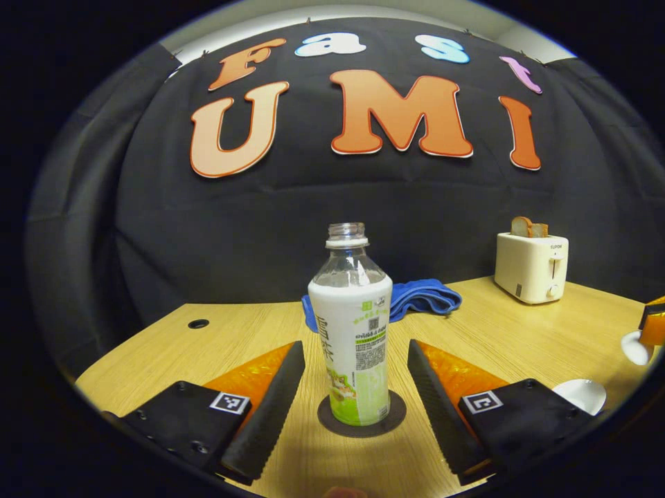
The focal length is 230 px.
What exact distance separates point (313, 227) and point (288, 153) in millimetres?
212

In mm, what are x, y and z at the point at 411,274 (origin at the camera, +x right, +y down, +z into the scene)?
(208, 77, 559)

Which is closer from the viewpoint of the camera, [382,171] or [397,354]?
[397,354]

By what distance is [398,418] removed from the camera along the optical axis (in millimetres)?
151

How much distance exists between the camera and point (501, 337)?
264 mm

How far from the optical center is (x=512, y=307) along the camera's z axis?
0.352 metres

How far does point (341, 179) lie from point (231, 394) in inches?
19.43

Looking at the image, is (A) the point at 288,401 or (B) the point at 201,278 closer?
(A) the point at 288,401

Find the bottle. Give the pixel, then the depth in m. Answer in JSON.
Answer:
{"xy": [350, 332], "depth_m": 0.130}

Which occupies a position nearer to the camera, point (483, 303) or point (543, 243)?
point (543, 243)

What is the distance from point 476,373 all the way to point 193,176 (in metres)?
0.679

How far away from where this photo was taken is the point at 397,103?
432 millimetres

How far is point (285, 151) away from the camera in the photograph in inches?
18.54

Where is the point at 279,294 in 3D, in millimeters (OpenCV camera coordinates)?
(-144, 139, 574)

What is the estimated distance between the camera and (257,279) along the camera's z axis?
55.7 centimetres

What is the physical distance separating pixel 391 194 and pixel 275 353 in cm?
47.0

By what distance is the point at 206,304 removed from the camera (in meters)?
0.571

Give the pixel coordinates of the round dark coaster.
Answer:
(334, 421)

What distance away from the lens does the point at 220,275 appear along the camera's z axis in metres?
0.552
